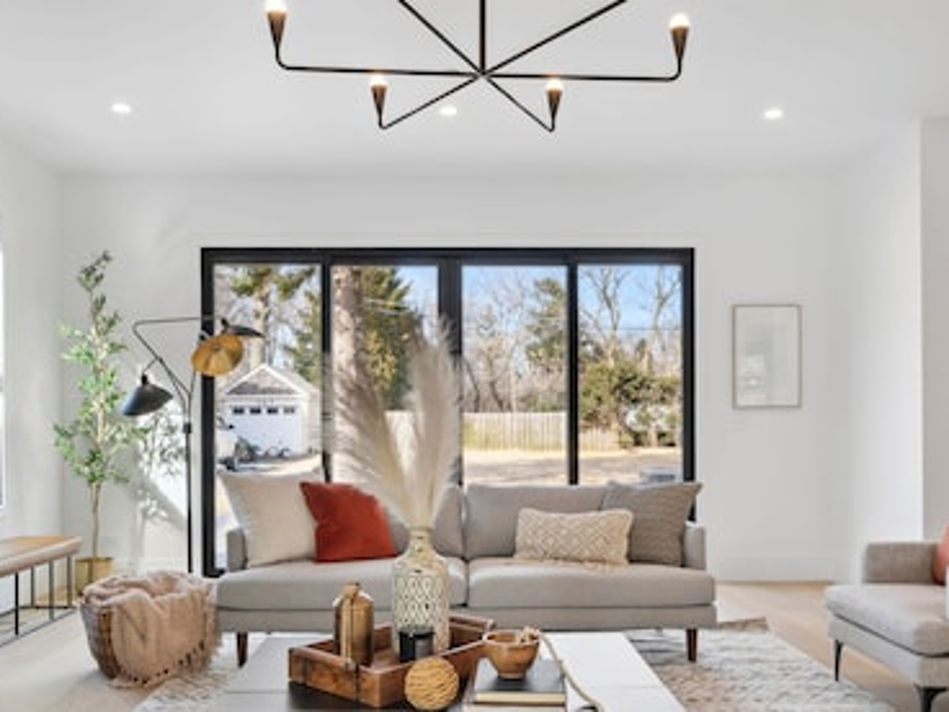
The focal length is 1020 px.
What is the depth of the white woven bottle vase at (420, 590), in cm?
257.6
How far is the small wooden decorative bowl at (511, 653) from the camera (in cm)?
244.9
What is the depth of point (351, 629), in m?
2.533
